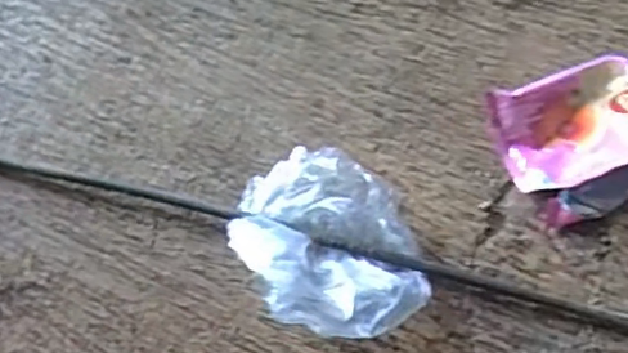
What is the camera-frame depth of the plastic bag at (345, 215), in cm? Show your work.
Edges: (277, 162), (381, 335)
Physical span across the view ≈ 17.6 cm
Apparent span = √((381 − 277)² + (335 − 162)²) = 202 px
Focal length ≈ 740 px
Depth = focal length × physical span ÷ apparent span = 740 × 17.6 ÷ 202 = 64.5 cm
